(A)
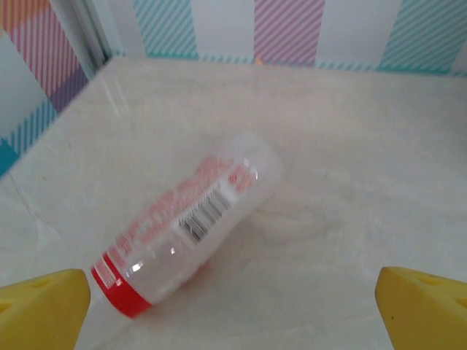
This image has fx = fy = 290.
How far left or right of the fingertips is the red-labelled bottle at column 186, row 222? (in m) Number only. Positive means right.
-0.027
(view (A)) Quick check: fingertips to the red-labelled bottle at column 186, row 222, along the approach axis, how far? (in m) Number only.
0.079
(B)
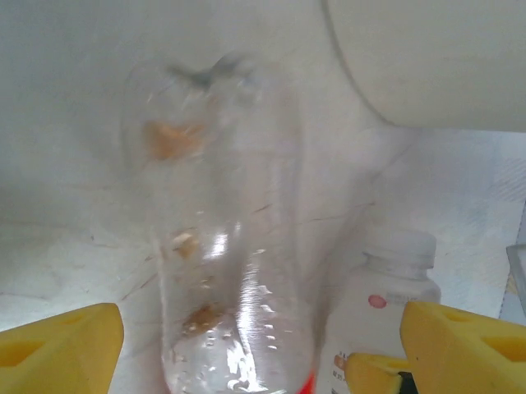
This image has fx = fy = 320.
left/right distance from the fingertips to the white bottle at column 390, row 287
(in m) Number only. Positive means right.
0.065
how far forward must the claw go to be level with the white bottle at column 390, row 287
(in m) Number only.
0.056
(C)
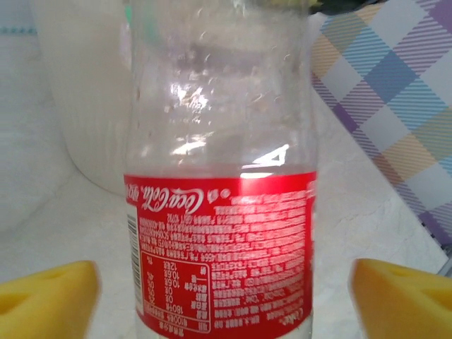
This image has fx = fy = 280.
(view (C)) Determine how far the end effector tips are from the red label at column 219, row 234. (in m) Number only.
0.028
